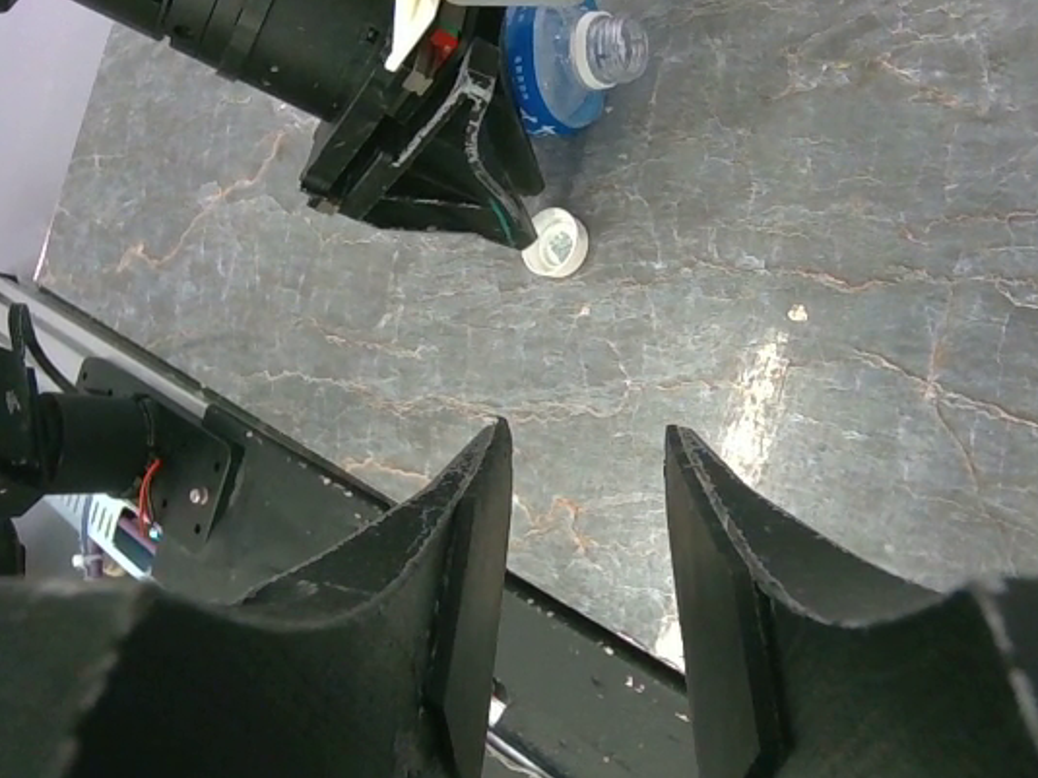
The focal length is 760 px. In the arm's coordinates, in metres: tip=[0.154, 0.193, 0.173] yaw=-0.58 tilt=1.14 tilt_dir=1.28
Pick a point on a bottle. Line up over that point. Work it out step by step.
Bottle: at (569, 53)
Spot straight below the gripper: (816, 460)
Gap right in the picture ≈ -0.080 m
Gap up in the picture ≈ 0.170 m
Picture right, in the arm's axes = (cos(yaw), sin(yaw)) = (cos(-0.58), sin(-0.58)) = (0.836, -0.548)
Picture up, in the arm's axes = (-sin(yaw), cos(yaw)) = (0.548, 0.836)
Move = gap right · picture right + gap up · picture up = -0.080 · (0.836, -0.548) + 0.170 · (0.548, 0.836) = (0.026, 0.186) m
Goal = tip + move = (0.154, 0.193) + (0.026, 0.186) = (0.180, 0.379) m
Length of the move = √(0.026² + 0.186²) = 0.188 m
Lined up already (within 0.02 m)? 0.188 ≥ 0.02, so no
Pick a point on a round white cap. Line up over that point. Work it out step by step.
Round white cap: at (559, 249)
Spot straight below the gripper: (816, 460)
Gap right in the picture ≈ -0.114 m
Gap up in the picture ≈ 0.101 m
Picture right, in the arm's axes = (cos(yaw), sin(yaw)) = (cos(-0.58), sin(-0.58)) = (0.836, -0.548)
Picture up, in the arm's axes = (-sin(yaw), cos(yaw)) = (0.548, 0.836)
Move = gap right · picture right + gap up · picture up = -0.114 · (0.836, -0.548) + 0.101 · (0.548, 0.836) = (-0.040, 0.147) m
Goal = tip + move = (0.154, 0.193) + (-0.040, 0.147) = (0.114, 0.340) m
Length of the move = √((-0.040)² + 0.147²) = 0.152 m
Lined up already (within 0.02 m)? 0.152 ≥ 0.02, so no
